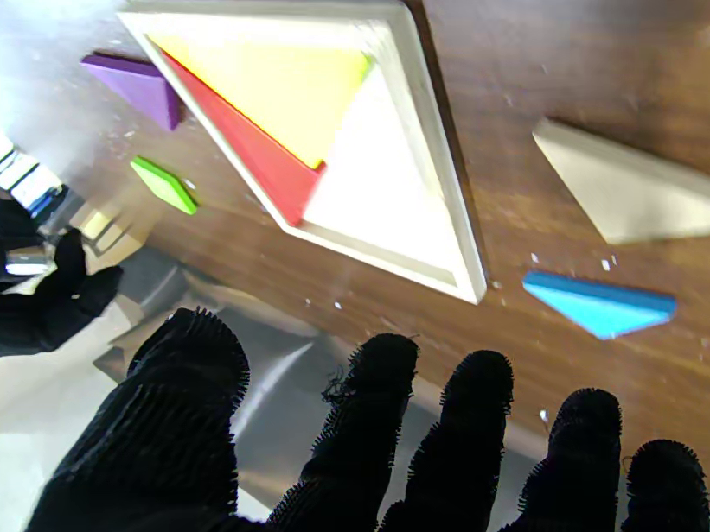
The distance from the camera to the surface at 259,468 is 22.6 inches.
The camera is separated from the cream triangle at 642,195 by 5.5 inches.
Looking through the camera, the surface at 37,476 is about 28.1 inches away.
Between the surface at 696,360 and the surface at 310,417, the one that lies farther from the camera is the surface at 310,417.
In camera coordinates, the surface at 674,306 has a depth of 7.0 inches.
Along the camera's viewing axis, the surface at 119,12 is 9.7 inches out.
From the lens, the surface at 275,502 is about 21.2 inches away.
